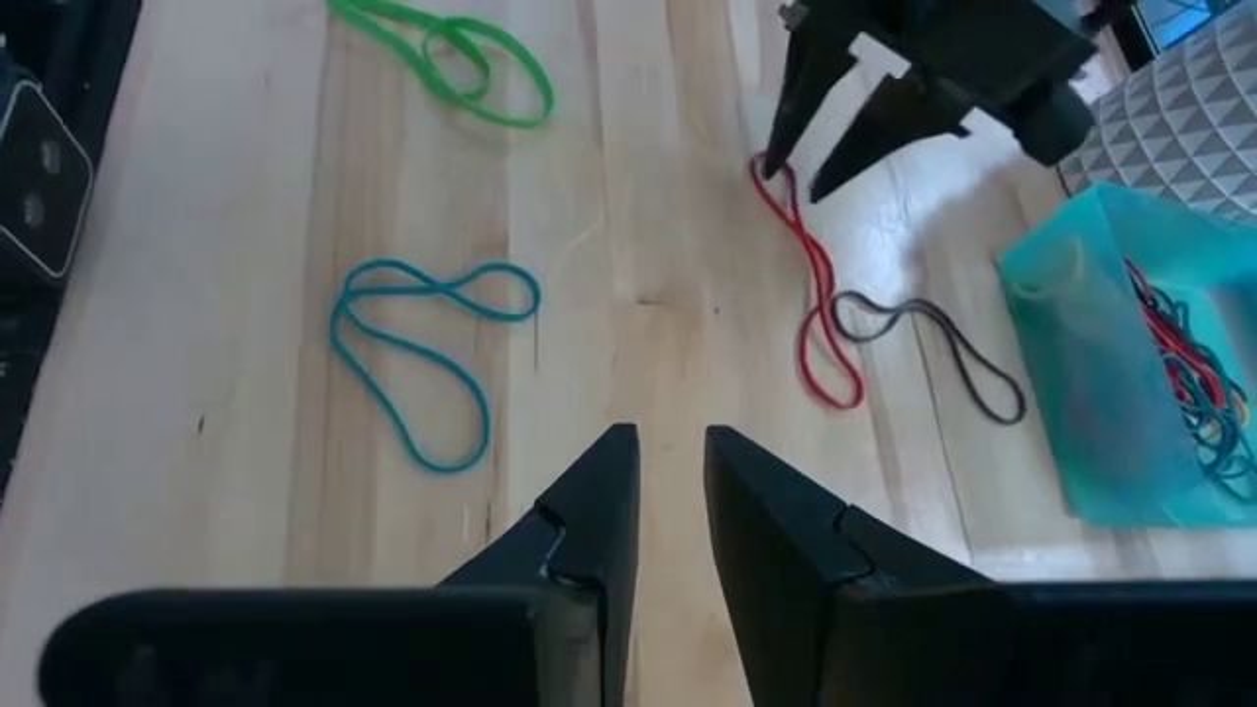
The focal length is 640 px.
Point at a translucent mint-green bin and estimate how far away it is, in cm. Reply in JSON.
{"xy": [1124, 448], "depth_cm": 31.5}
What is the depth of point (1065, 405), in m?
0.347
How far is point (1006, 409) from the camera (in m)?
0.350
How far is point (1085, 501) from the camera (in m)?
0.336
